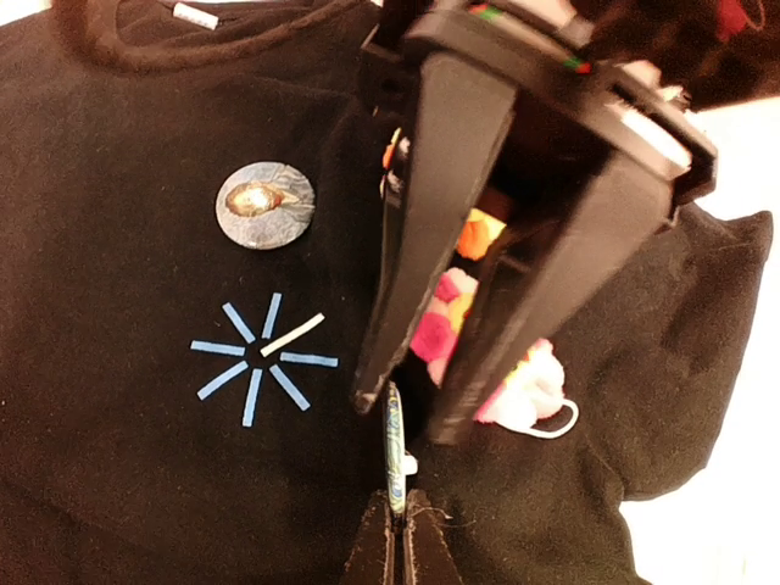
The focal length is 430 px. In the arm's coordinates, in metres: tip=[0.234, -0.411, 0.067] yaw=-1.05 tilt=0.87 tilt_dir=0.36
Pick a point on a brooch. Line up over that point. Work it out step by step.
Brooch: pixel (394, 445)
Where the gripper would land: (370, 493)
Offset right in the image ~ -0.001 m
Offset up in the image ~ 0.014 m
Image right, in the arm's axes = (cos(yaw), sin(yaw)) = (cos(-1.05), sin(-1.05)) = (0.498, -0.867)
Image up, in the arm's axes = (-sin(yaw), cos(yaw)) = (0.867, 0.498)
Move = offset right * image right + offset up * image up = -0.001 * (0.498, -0.867) + 0.014 * (0.867, 0.498) = (0.012, 0.008) m
Target = tip + move = (0.234, -0.411) + (0.012, 0.008) = (0.246, -0.403) m
Distance to move = sqrt(0.012**2 + 0.008**2) = 0.014 m
Lined up before the move (within 0.02 m)? 0.014 < 0.02, so yes
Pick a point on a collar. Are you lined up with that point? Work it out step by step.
Collar: pixel (183, 49)
Where the gripper would land: (370, 493)
Offset right in the image ~ -0.110 m
Offset up in the image ~ 0.219 m
Image right, in the arm's axes = (cos(yaw), sin(yaw)) = (cos(-1.05), sin(-1.05)) = (0.498, -0.867)
Image up, in the arm's axes = (-sin(yaw), cos(yaw)) = (0.867, 0.498)
Move = offset right * image right + offset up * image up = -0.110 * (0.498, -0.867) + 0.219 * (0.867, 0.498) = (0.135, 0.204) m
Target = tip + move = (0.234, -0.411) + (0.135, 0.204) = (0.369, -0.207) m
Distance to move = sqrt(0.135**2 + 0.204**2) = 0.245 m
Lined up (within 0.02 m)? 0.245 >= 0.02, so no
